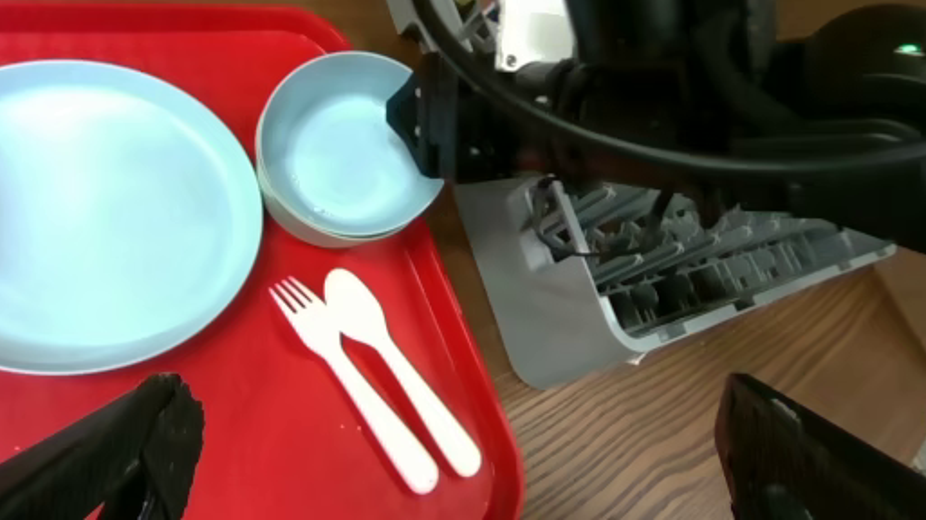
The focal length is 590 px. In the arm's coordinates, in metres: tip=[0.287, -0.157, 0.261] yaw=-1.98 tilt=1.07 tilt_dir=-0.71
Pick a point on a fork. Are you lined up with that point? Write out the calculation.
Fork: pixel (345, 374)
Where the gripper would land if lowered straight down: (199, 493)
Error right in the image ~ 0.070 m
Error up in the image ~ 0.070 m
Image right, in the arm's axes = (cos(yaw), sin(yaw)) = (cos(-1.98), sin(-1.98)) = (-0.398, -0.917)
Image up, in the arm's axes = (-sin(yaw), cos(yaw)) = (0.917, -0.398)
Move = error right * image right + error up * image up = 0.070 * (-0.398, -0.917) + 0.070 * (0.917, -0.398) = (0.036, -0.092) m
Target = tip + move = (0.287, -0.157) + (0.036, -0.092) = (0.323, -0.249) m
Distance to move = sqrt(0.036**2 + (-0.092)**2) = 0.099 m
Lined up (within 0.02 m)? 0.099 >= 0.02, so no
